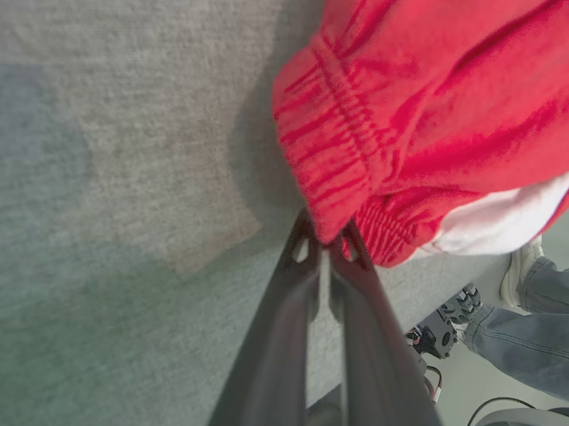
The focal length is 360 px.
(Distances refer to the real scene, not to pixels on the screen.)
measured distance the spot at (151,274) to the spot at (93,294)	0.5 in
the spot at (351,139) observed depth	3.0 in
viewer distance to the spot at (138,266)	3.4 in
